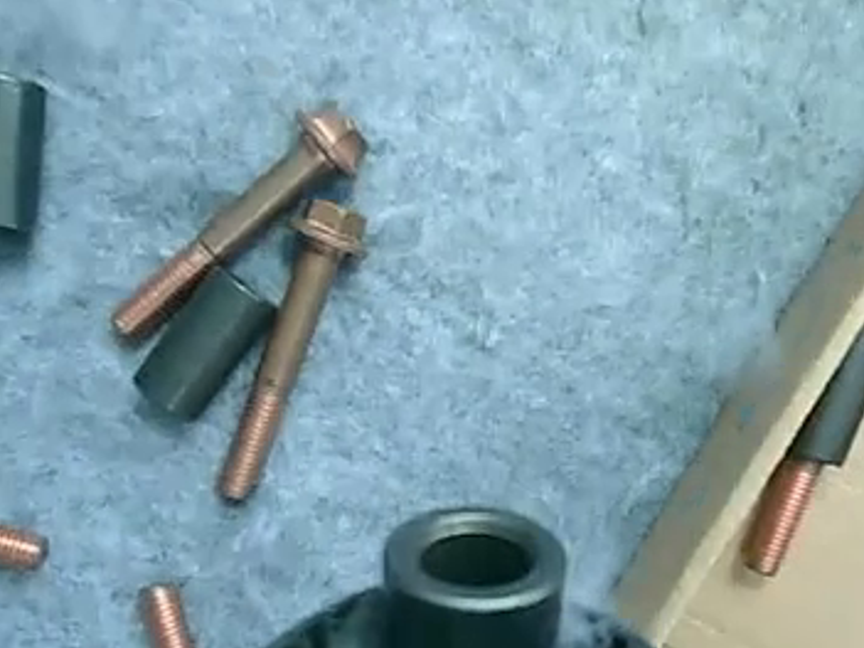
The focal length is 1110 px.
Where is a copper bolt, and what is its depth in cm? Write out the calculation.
Pixel: (328, 149)
Edge pixels: (118, 307), (352, 123)
Apparent size = √((352 - 118)² + (307 - 123)²) = 298 px
Real size ≈ 7.2 cm
Depth = focal length × real size / apparent size = 1110 × 7.2 / 298 = 26.8 cm
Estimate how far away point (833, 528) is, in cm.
28.6
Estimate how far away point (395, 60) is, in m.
0.271
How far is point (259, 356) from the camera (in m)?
0.271
